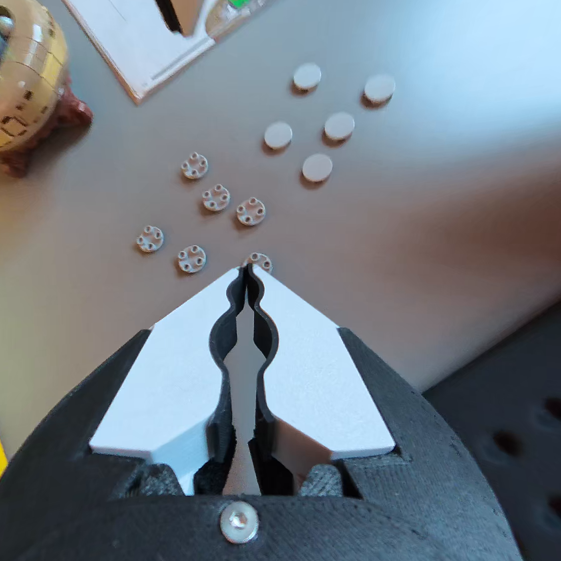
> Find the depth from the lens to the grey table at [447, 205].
~169mm
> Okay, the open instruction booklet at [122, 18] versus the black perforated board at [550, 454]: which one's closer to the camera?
the black perforated board
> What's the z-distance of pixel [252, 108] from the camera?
~201mm
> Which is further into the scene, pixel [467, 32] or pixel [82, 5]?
pixel [82, 5]
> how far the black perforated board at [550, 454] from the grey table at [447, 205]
~110mm
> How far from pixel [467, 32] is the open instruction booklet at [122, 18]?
~228mm
